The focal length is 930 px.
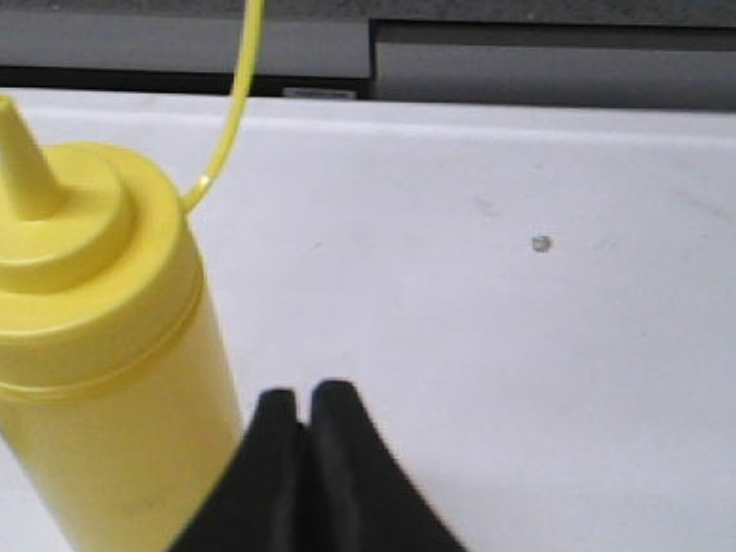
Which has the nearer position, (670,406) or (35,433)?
(35,433)

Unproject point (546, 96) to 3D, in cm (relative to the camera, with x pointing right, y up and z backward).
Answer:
(9.2, 9.3, -48.5)

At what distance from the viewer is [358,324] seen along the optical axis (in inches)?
15.47

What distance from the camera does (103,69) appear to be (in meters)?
0.496

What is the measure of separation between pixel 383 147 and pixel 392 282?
8.6 cm

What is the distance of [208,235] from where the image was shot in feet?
1.401

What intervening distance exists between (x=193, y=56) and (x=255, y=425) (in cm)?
41.2

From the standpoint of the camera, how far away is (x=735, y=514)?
1.110ft

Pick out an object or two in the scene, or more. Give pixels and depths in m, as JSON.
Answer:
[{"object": "bottle", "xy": [82, 358], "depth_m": 0.198}]

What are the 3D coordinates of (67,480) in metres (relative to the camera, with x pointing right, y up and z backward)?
(-0.075, -0.051, -0.235)

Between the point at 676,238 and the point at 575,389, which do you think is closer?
the point at 575,389

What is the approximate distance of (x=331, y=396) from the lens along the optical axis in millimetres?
110

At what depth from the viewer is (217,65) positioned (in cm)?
48.7

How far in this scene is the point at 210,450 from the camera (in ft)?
0.830

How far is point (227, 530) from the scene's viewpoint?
0.268 feet

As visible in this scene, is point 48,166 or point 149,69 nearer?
point 48,166

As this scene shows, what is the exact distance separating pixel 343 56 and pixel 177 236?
11.49 inches

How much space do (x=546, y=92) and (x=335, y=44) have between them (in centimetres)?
11.1
